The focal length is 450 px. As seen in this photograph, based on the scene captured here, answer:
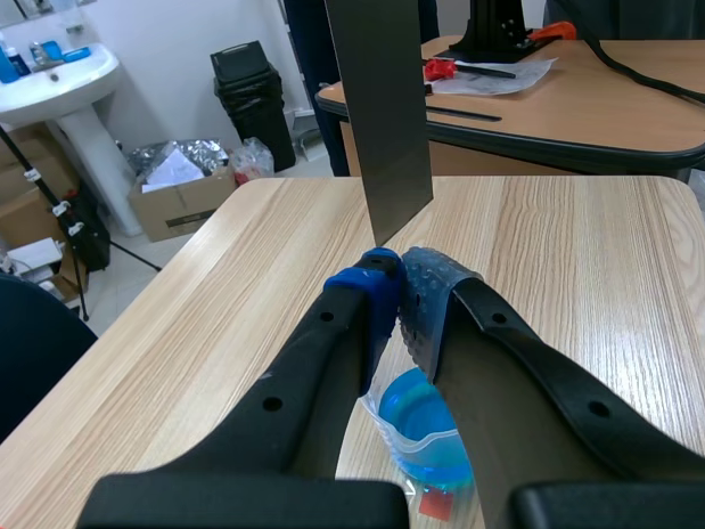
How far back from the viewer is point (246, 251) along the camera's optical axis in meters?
0.558

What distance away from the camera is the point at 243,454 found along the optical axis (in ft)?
0.192

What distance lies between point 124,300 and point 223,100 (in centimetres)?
104.5

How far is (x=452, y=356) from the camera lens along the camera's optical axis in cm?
10.1

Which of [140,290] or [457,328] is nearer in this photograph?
[457,328]

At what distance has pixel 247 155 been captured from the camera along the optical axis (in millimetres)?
2166

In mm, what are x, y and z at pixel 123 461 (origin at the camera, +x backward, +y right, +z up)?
(-361, -187, -161)

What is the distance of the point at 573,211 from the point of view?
1.605ft

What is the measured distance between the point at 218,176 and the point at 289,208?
152.8 centimetres

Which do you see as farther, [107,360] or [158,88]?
[158,88]

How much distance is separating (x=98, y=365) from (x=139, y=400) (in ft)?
0.272

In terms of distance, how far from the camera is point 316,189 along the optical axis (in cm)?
64.1

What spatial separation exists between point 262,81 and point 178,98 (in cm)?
48.5

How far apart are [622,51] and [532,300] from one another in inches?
26.03

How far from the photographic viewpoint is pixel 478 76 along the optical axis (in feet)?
2.652

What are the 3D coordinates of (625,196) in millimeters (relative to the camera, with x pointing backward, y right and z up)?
(-492, 303, 75)

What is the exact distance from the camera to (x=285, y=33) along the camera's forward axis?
7.718 ft

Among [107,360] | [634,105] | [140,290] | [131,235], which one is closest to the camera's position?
[107,360]

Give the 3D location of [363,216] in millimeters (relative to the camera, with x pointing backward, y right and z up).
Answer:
(-566, 14, 61)

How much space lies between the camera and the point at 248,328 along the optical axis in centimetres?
45.2

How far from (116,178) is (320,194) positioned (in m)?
1.876

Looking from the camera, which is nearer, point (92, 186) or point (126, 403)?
point (126, 403)

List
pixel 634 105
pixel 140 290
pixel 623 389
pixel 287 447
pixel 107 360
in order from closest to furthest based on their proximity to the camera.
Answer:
1. pixel 287 447
2. pixel 623 389
3. pixel 107 360
4. pixel 634 105
5. pixel 140 290
